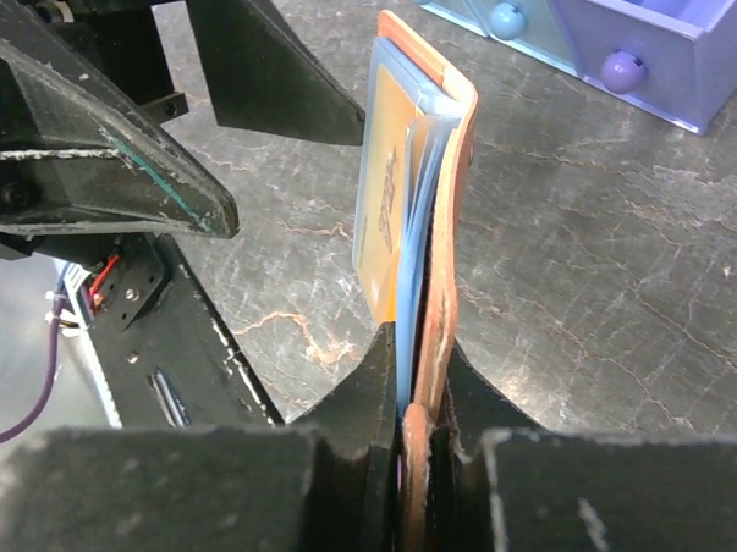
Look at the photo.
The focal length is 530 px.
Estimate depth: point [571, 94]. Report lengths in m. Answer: 0.280 m.
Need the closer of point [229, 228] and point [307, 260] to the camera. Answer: Point [229, 228].
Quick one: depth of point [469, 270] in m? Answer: 0.288 m.
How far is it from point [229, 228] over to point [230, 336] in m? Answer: 0.254 m.
